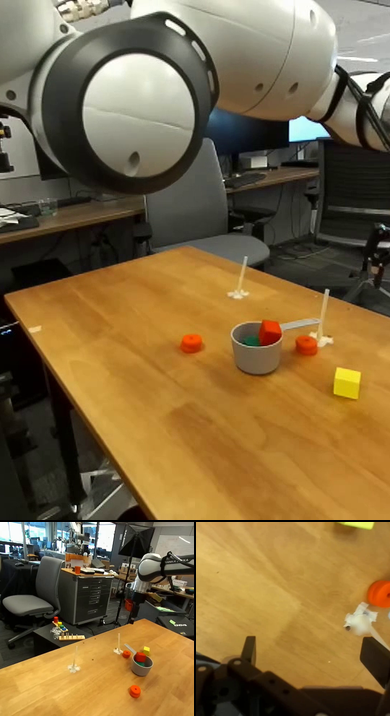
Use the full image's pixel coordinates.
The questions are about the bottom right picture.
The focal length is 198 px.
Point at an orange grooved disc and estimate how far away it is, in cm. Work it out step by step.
Location: (385, 594)
Edges: (381, 607), (386, 580)
Apparent span = √((386 − 381)² + (607 − 580)²) = 27 px
Real span ≈ 3.7 cm
Depth = focal length × real span ÷ apparent span = 198 × 3.7 ÷ 27 = 27.1 cm
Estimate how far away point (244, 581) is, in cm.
25.1
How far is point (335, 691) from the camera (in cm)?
9.4
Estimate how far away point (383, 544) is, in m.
0.260
